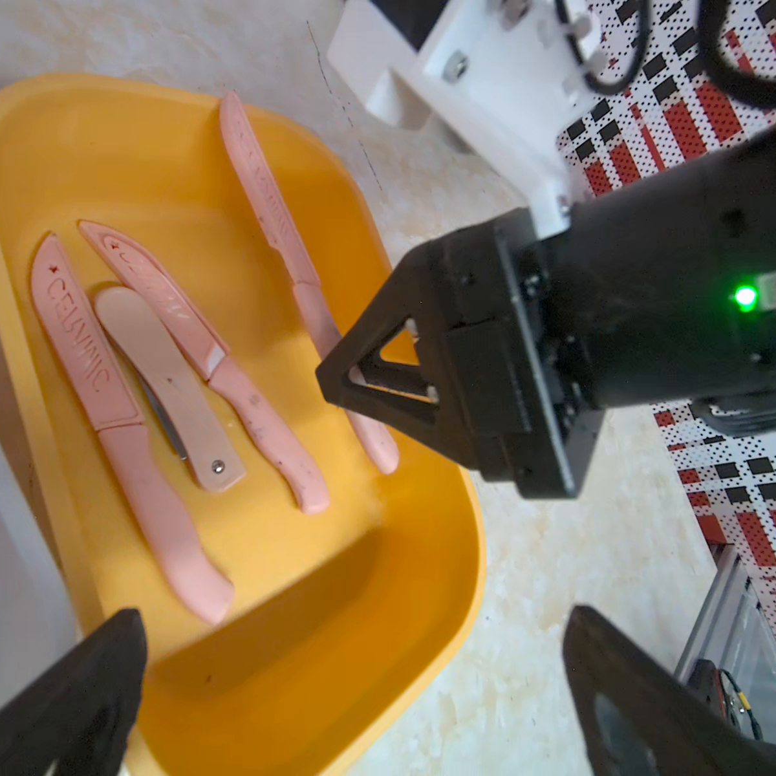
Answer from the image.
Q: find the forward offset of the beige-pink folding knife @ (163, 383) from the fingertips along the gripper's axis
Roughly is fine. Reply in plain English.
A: The approach-axis offset between the TCP and the beige-pink folding knife @ (163, 383) is 12 centimeters.
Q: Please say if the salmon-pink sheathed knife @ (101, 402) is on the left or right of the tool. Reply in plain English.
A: In this image, the salmon-pink sheathed knife @ (101, 402) sits on the gripper's left.
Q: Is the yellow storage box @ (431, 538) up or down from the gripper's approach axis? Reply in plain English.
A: For pointing at the yellow storage box @ (431, 538), the required vertical shift in the end effector's frame is down.
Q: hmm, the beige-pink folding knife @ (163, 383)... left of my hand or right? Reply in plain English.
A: The beige-pink folding knife @ (163, 383) lies to the gripper's left.
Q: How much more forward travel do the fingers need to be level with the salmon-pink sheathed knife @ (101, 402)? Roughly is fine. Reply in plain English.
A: Measured along the approach axis, the fingertips are short of the salmon-pink sheathed knife @ (101, 402) by 10 centimeters.
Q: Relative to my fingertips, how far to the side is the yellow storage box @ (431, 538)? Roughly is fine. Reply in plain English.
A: Compared with the fingertips, the yellow storage box @ (431, 538) sits off to the side by 4 centimeters to the right.
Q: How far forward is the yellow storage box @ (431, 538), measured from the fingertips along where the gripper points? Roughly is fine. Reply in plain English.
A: The axial distance from the jaws to the yellow storage box @ (431, 538) is 10 centimeters.
